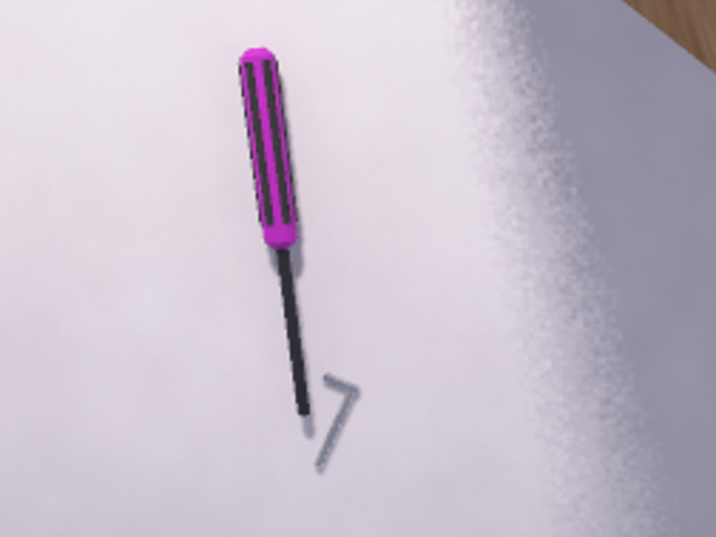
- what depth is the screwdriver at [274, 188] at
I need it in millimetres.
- 328 mm
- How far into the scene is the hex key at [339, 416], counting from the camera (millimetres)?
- 355 mm
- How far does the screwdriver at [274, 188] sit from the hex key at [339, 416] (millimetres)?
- 99 mm
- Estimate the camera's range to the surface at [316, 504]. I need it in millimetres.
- 366 mm
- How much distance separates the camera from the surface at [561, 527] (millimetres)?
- 364 mm
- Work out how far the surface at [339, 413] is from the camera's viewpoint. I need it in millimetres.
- 355 mm
